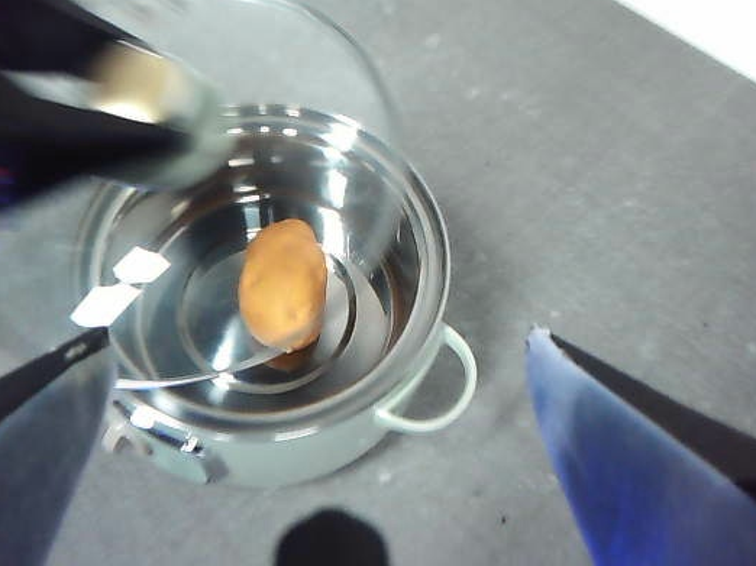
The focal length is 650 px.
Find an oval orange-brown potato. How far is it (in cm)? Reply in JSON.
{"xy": [283, 280], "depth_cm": 43.1}
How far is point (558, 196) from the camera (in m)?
0.600
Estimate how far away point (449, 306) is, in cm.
54.1
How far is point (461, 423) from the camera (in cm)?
49.1
